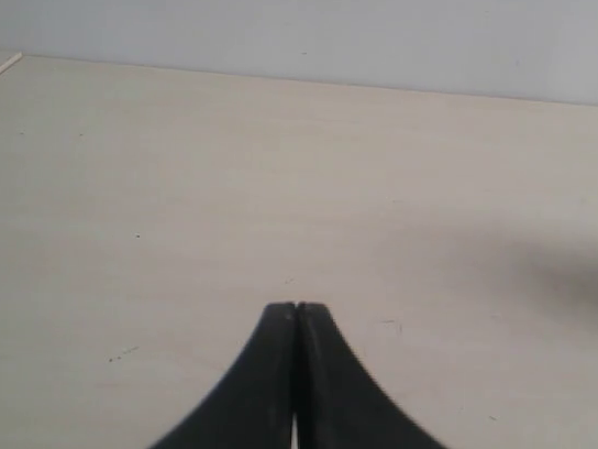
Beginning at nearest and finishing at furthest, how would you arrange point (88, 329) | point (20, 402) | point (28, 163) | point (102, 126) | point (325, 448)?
point (325, 448), point (20, 402), point (88, 329), point (28, 163), point (102, 126)

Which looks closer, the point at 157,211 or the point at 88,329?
the point at 88,329

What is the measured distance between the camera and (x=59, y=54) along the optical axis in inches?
27.89

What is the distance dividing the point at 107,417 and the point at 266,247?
16.8 cm

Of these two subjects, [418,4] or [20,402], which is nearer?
[20,402]

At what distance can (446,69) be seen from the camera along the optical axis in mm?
671

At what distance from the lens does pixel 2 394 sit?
1.026 ft

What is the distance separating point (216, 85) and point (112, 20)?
0.153m

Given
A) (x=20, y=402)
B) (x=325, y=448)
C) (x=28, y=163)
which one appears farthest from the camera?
(x=28, y=163)

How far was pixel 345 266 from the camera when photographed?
41.0 centimetres

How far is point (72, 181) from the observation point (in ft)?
1.585

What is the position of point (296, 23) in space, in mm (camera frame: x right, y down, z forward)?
(-3, -244, 649)

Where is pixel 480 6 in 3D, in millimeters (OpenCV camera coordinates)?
(209, -251, 616)

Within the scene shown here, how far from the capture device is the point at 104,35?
684 millimetres

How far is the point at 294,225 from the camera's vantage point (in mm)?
448

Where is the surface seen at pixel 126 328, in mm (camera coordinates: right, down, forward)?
(-111, 67, 353)

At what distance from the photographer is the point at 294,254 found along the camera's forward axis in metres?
0.418

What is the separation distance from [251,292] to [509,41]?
1.527 feet

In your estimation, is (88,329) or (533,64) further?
(533,64)

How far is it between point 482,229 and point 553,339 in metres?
0.117

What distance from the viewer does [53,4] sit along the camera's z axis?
2.179 feet

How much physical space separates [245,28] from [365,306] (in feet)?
1.393

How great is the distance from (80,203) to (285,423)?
425 millimetres
